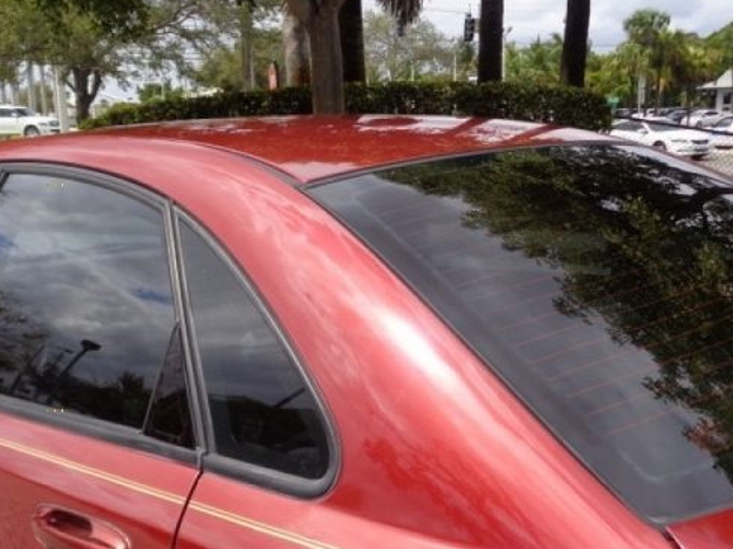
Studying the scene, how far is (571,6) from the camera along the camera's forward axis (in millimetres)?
16028

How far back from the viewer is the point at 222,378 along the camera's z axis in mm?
1542

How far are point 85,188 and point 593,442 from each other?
1.24 meters

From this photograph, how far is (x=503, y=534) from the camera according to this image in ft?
3.86

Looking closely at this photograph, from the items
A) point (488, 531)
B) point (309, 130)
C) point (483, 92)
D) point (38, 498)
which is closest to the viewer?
point (488, 531)

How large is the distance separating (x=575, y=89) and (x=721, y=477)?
14.7 m

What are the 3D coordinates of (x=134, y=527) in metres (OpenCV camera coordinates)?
(-0.40, 0.44, 1.49)

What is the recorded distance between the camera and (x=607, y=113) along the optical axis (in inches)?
615

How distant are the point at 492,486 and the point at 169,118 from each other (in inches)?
530

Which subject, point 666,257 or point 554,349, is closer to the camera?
point 554,349

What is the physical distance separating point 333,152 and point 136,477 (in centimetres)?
81

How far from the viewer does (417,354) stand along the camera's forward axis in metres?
1.34

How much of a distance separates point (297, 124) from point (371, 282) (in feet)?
3.38

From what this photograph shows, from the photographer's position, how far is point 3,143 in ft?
7.71

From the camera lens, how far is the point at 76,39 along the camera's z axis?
31280 millimetres

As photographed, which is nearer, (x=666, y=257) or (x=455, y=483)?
(x=455, y=483)

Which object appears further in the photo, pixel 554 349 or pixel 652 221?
pixel 652 221

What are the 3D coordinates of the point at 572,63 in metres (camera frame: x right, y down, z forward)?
(3.86, -3.93, 16.85)

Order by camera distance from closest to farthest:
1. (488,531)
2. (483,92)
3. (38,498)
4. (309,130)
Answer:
1. (488,531)
2. (38,498)
3. (309,130)
4. (483,92)

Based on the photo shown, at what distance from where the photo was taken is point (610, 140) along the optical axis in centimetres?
237

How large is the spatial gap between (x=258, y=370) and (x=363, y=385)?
230 mm

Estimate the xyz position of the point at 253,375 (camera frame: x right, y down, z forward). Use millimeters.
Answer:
(-194, 174, 1499)

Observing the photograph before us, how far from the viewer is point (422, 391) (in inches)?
51.4
